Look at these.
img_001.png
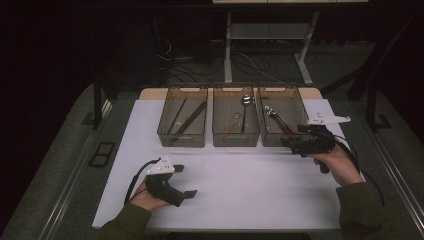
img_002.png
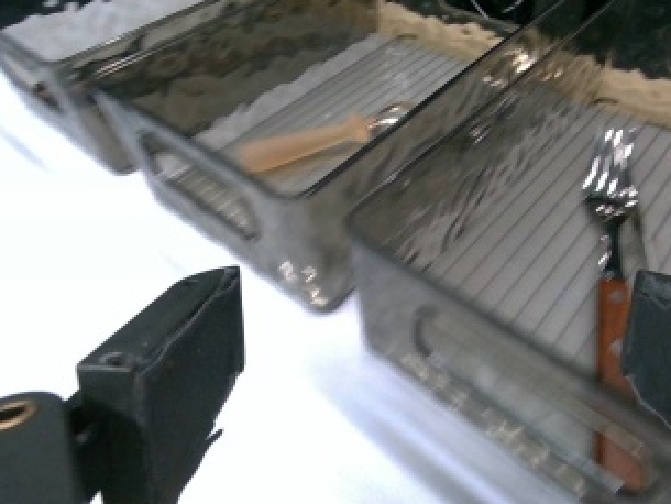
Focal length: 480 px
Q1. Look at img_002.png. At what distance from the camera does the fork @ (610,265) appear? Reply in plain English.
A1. The distance between the lens and the fork @ (610,265) is 223 mm.

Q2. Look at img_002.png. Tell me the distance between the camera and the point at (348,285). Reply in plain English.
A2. Relative to the camera, the point at (348,285) sits at a depth of 228 mm.

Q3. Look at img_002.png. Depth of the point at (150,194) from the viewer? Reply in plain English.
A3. The point at (150,194) sits 306 mm from the camera.

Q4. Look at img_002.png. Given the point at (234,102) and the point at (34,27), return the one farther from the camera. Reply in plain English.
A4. When the point at (234,102) and the point at (34,27) are compared by camera distance, the farther is the point at (34,27).

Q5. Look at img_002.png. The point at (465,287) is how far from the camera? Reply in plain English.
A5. The point at (465,287) is at a depth of 227 mm.

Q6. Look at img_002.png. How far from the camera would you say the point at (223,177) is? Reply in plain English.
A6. The z-distance from the camera to the point at (223,177) is 200 mm.

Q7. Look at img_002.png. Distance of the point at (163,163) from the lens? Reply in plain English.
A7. The image puts the point at (163,163) at a depth of 255 mm.

